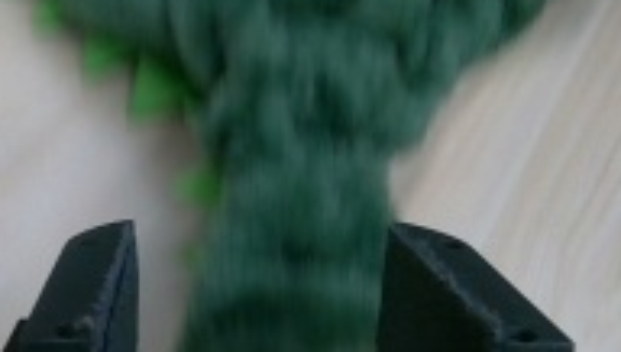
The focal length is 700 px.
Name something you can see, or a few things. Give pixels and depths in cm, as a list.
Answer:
- garment [276, 334]: 14.6 cm

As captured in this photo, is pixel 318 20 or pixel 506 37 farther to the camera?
pixel 506 37

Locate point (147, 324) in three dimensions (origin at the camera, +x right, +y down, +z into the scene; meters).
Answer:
(-0.040, 0.036, 0.166)

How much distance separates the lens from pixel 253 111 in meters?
0.174

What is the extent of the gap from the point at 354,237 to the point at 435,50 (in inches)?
2.87

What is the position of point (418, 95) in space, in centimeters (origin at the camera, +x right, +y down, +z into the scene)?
(2.9, -2.2, 20.3)

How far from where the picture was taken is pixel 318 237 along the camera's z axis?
15.8cm

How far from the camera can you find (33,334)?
7.1 cm

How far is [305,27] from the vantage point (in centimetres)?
19.4

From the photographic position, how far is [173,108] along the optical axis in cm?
20.3

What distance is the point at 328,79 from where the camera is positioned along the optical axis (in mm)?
183

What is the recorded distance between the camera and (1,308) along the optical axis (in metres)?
0.156

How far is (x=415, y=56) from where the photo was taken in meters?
0.207

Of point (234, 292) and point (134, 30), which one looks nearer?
point (234, 292)

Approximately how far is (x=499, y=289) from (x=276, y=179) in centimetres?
8.3

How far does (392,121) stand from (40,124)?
95 mm

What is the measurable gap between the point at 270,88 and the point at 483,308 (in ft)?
0.350

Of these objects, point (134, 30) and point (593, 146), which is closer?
point (134, 30)
